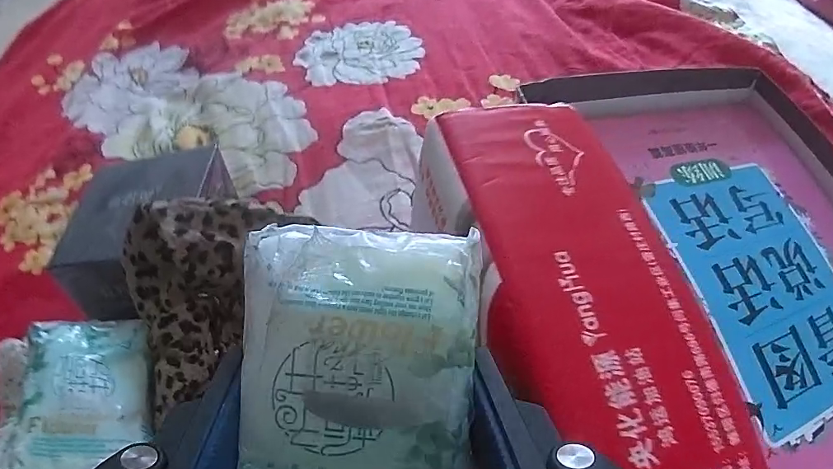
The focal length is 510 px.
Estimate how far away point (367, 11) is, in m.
0.45
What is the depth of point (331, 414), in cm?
9.8
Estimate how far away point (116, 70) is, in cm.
43.5
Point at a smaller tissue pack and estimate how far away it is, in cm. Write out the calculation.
Location: (361, 326)
Edges: (240, 390), (471, 401)
Span in pixels = √((471 − 240)² + (401 − 390)²) = 231 px
True span ≈ 4.8 cm
Depth = focal length × true span ÷ span in pixels = 510 × 4.8 ÷ 231 = 10.6 cm
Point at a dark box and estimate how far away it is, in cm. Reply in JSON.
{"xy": [86, 263], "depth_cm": 19.9}
